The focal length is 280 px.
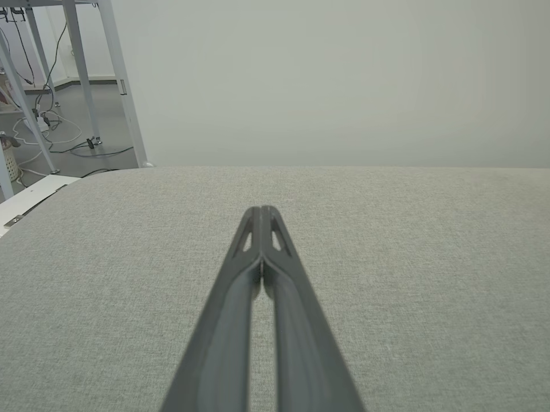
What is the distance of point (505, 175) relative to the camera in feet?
1.535

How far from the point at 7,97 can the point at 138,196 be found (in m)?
2.479

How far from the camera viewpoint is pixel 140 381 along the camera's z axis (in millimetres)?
191

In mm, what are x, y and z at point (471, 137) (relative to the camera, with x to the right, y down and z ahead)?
(456, -162, 676)

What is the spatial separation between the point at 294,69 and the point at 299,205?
0.371 metres

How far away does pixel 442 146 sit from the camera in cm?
69.0

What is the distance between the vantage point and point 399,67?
1.928 feet

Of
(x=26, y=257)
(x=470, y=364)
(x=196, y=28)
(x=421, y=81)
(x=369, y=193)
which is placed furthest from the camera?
(x=421, y=81)

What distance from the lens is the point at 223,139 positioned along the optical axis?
26.95 inches

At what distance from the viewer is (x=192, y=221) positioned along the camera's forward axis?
328 millimetres

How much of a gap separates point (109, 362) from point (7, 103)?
2.686m

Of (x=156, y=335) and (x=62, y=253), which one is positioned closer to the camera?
(x=156, y=335)

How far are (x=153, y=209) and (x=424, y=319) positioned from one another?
31.1 centimetres

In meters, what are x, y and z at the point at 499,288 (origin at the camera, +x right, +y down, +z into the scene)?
(0.201, 0.074, 0.263)

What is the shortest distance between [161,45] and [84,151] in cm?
112.0

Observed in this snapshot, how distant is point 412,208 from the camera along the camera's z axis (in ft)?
1.179

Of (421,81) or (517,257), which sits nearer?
(517,257)

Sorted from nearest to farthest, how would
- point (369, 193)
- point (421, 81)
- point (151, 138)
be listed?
point (369, 193)
point (421, 81)
point (151, 138)

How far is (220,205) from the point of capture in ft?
1.167

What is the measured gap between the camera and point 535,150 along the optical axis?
0.696 metres

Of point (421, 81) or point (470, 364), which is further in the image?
point (421, 81)

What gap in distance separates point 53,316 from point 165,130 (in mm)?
540

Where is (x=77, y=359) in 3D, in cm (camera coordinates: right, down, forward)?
(-15.0, 11.7, 19.8)
